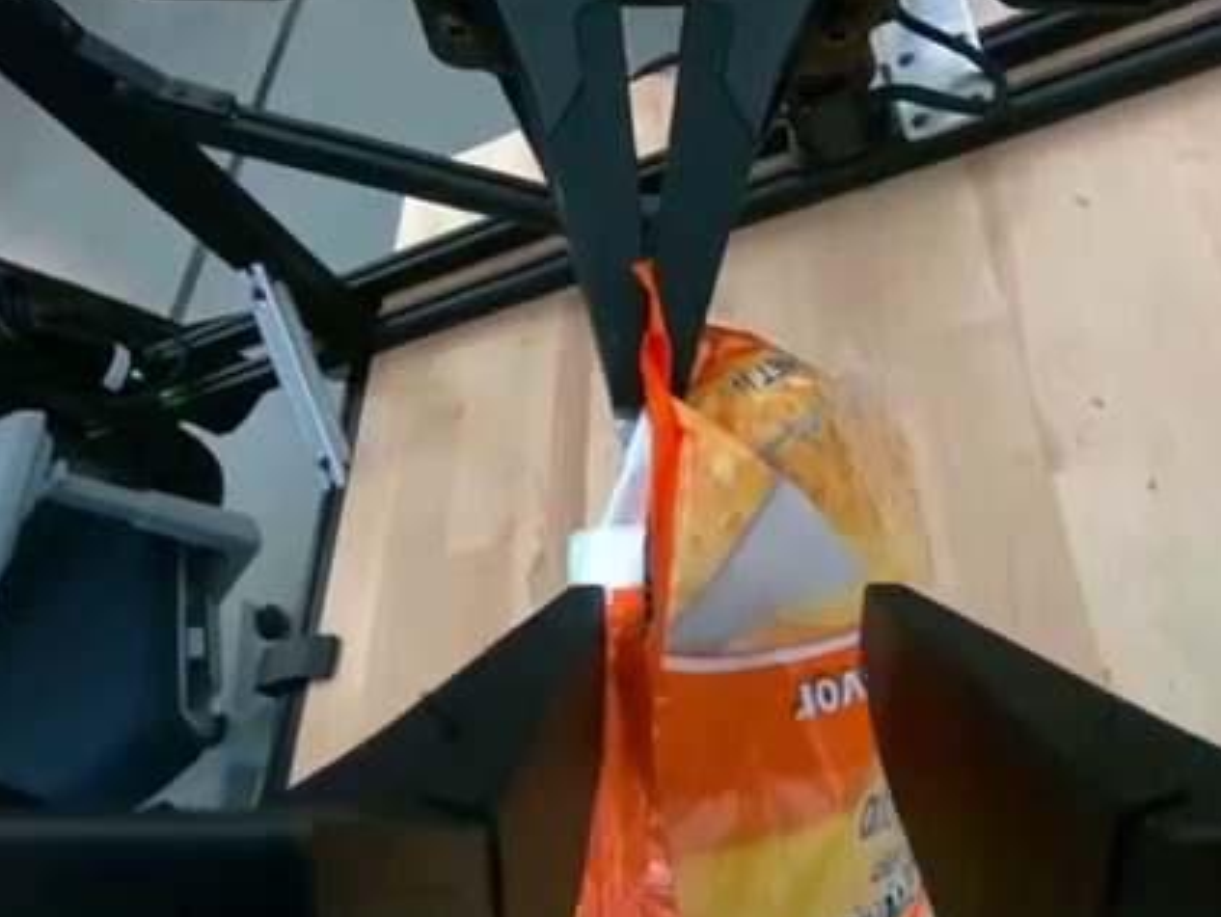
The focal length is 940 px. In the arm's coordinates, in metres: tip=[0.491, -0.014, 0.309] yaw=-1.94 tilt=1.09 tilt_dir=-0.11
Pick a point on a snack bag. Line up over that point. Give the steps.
Snack bag: at (747, 872)
Going straight down, the gripper lands at: (731, 620)
Offset right in the image ≈ -0.005 m
Offset up in the image ≈ -0.025 m
Image right, in the arm's axes = (cos(yaw), sin(yaw)) = (cos(-1.94), sin(-1.94)) = (-0.361, -0.933)
Image up, in the arm's axes = (-sin(yaw), cos(yaw)) = (0.933, -0.361)
Move = offset right × image right + offset up × image up = -0.005 × (-0.361, -0.933) + (-0.025) × (0.933, -0.361) = (-0.022, 0.014) m
Goal = tip + move = (0.491, -0.014) + (-0.022, 0.014) = (0.469, 0.000) m
Distance to move = √((-0.022)² + 0.014²) = 0.026 m
Already lined up (within 0.02 m)? 0.026 ≥ 0.02, so no
